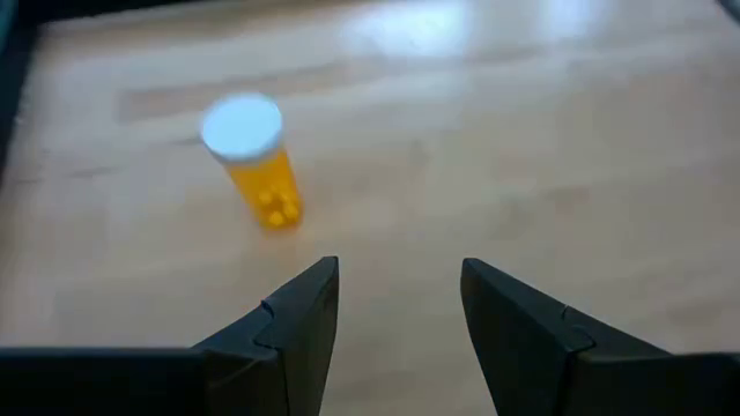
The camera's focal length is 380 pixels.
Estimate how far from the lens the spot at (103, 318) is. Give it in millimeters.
Approximately 160 millimeters.
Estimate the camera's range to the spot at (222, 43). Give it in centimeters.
Roughly 23.9 centimeters from the viewpoint.
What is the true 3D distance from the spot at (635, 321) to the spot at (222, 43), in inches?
10.8 inches or so.
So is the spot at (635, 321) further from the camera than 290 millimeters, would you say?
no
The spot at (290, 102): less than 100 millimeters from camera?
no
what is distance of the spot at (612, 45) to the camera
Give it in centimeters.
Close to 24.4 centimeters.
